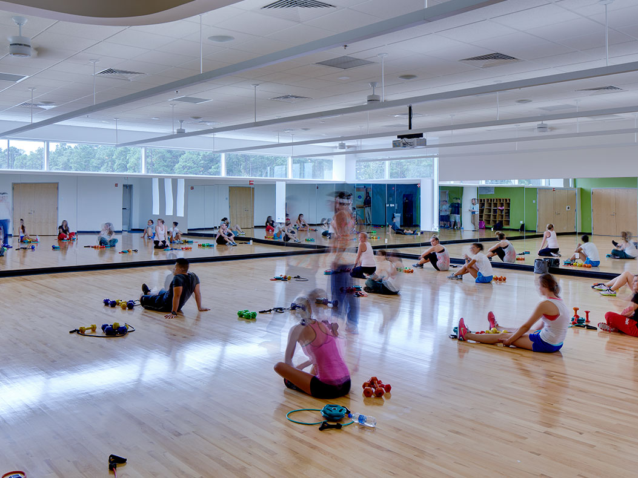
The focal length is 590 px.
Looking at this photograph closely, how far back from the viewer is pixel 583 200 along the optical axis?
548 inches

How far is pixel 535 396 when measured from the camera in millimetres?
4768

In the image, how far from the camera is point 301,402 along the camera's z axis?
14.7ft

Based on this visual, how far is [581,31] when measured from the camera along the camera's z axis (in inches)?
282

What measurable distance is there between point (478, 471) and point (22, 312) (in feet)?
21.3

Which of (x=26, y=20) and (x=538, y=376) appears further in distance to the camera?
(x=26, y=20)

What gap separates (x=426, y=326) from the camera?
7.32 m

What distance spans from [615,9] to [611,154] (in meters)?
8.73

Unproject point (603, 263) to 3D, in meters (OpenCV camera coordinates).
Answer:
(6.04, 0.52, 12.98)

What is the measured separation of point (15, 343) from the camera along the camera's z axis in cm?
599

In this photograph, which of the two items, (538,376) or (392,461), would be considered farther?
(538,376)

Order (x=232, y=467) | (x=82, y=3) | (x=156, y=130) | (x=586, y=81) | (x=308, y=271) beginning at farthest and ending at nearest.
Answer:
1. (x=156, y=130)
2. (x=308, y=271)
3. (x=586, y=81)
4. (x=82, y=3)
5. (x=232, y=467)

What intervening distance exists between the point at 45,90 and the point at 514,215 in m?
11.3

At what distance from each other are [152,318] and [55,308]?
1.56m

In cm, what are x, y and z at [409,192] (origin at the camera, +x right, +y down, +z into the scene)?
(292, -150, 1928)

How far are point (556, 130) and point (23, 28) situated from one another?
13254 mm

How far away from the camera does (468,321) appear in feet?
25.1

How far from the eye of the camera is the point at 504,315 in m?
8.16

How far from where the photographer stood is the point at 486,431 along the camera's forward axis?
3.99 metres

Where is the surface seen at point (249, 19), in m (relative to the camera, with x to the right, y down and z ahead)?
(-0.77, -2.44, 6.51)

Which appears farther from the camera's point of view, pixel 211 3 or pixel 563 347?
pixel 563 347

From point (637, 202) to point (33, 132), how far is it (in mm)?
14616

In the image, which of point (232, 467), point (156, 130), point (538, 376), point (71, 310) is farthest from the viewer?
point (156, 130)
